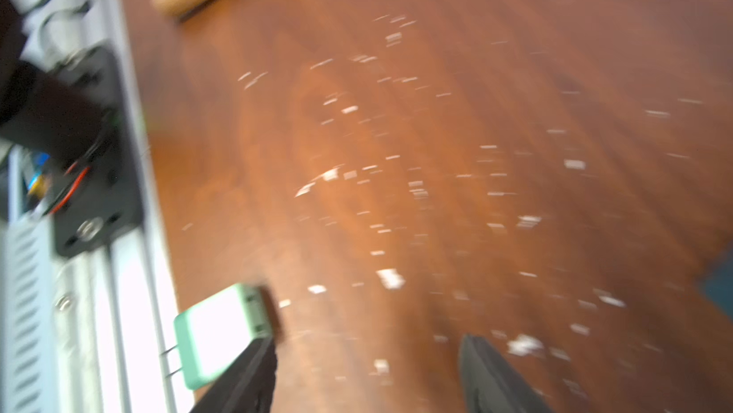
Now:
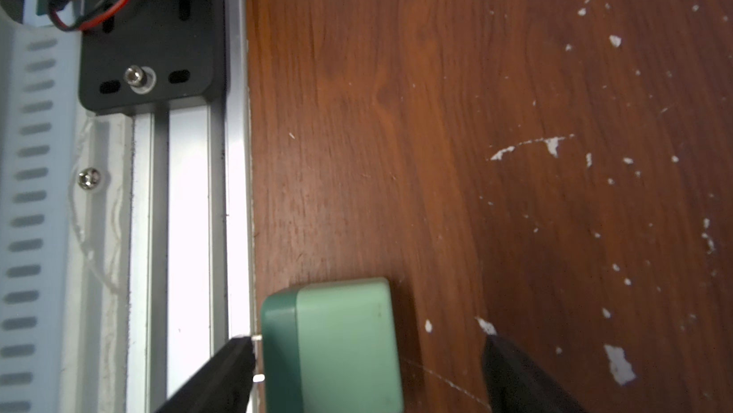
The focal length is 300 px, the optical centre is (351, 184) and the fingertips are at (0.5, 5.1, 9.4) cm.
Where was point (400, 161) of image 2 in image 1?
[251, 215]
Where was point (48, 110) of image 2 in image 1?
[33, 272]
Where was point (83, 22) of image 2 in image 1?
[51, 208]
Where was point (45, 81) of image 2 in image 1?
[29, 254]
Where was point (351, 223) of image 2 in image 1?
[230, 262]
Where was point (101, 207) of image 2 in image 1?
[74, 317]
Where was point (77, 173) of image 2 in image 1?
[55, 304]
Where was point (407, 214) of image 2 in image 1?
[260, 244]
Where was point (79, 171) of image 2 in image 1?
[57, 302]
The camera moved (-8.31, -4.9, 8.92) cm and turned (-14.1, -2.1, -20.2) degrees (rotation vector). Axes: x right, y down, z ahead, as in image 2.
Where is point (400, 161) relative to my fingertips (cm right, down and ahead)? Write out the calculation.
Same point in image 1: (251, 215)
Lens distortion: small
Without the rotation = (251, 215) rotated by (14.1, 2.1, 20.2) degrees = (270, 107)
Parallax in x = 270 - 400 = -130 px
Pixels from centre = 270 - 351 = -81 px
Depth = (focal length × move right - pixels from centre × move ahead) / parallax = (300 × (-8.31) - (-81) × 8.92) / (-130) = (-2493 - (-722.52)) / (-130) = -1770.48 / (-130) = 13.6 cm
Right of the camera = (x - centre x) × depth / focal length = (400 - 351) × 13.6 / 300 = 2.2 cm
Down from the camera = (y - centre y) × depth / focal length = (161 - 184) × 13.6 / 300 = -1.0 cm
Offset = (right, down, depth) - fingertips = (2.2, -1.0, 13.6) - (0.5, 5.1, 9.4) = (1.7, -6.1, 4.2) cm
Between the fingers? no
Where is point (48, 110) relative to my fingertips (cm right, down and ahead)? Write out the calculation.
Same point in image 1: (33, 272)
Lens distortion: small, but non-square pixels can throw off triangulation
Depth by eye ≈ 15.7 cm
Right of the camera ≈ -16.0 cm
Down from the camera ≈ -3.6 cm
Offset = (right, down, depth) - fingertips = (-16.0, -3.6, 15.7) - (0.5, 5.1, 9.4) = (-16.5, -8.7, 6.3) cm
Between the fingers? no
